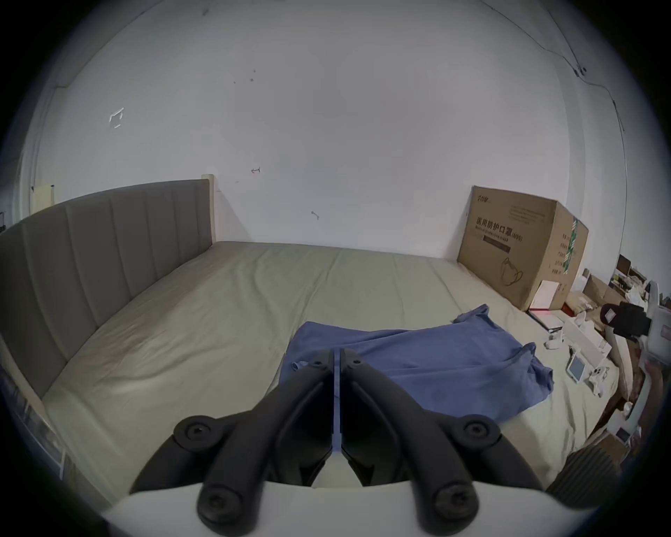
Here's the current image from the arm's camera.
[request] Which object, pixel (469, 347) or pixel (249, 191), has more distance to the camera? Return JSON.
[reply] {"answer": "pixel (249, 191)"}
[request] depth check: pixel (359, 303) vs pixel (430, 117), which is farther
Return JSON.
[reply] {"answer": "pixel (430, 117)"}
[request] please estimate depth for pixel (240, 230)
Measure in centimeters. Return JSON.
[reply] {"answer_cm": 102.3}
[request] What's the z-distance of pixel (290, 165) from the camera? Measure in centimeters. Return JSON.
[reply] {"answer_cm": 90.8}
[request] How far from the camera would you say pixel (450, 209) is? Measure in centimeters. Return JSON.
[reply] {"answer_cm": 103.0}
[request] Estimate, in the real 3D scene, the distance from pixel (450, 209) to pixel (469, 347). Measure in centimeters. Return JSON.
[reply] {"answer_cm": 90.2}
